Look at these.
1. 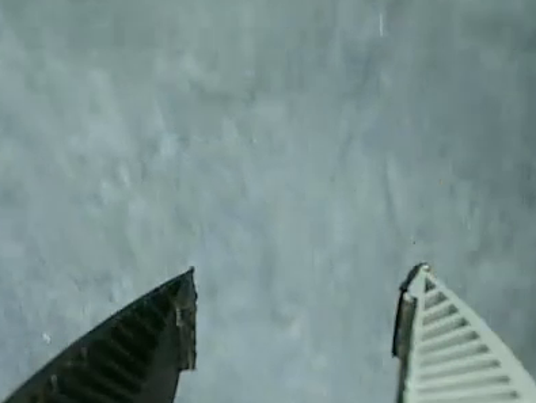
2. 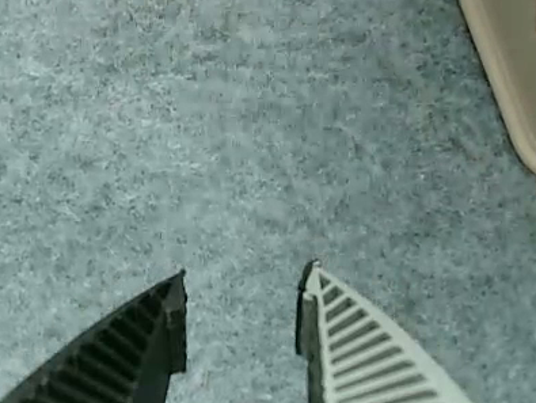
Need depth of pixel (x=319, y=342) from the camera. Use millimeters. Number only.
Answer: 108
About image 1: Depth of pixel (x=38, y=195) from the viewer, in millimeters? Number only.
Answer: 229
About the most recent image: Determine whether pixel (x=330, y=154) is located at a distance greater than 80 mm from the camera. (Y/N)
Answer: Y
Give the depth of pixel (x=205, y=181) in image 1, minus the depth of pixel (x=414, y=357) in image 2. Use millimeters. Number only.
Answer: 127
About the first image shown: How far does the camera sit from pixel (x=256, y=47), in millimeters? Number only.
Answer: 220
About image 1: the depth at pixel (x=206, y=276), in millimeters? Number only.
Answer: 238
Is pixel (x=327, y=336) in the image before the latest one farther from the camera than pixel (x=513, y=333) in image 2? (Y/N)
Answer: Y
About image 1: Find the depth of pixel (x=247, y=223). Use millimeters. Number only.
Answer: 234
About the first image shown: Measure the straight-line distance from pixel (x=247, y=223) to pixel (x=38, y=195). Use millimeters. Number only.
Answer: 81
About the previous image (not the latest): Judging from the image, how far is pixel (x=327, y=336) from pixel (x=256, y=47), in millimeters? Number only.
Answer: 115
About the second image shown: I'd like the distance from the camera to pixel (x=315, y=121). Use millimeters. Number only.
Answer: 195
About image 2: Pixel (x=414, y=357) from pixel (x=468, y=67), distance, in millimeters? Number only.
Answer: 122
